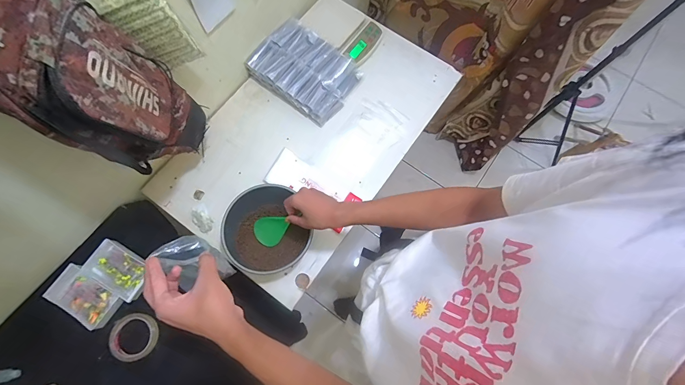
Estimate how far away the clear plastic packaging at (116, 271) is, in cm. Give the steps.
Edge pixels: (90, 255), (141, 290)
Actual size: about 14.2 cm
Size in the image = sqrt((141 - 90)^2 + (290 - 255)^2) = 62 px
Focal length: about 320 px
Depth = focal length * actual size / size in the image = 320 * 14.2 / 62 = 73.3 cm
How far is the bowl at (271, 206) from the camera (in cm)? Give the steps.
Edge pixels: (220, 232), (312, 232)
Actual size: about 21.5 cm
Size in the image = 312 - 220 = 92 px
Depth = focal length * actual size / size in the image = 320 * 21.5 / 92 = 74.8 cm
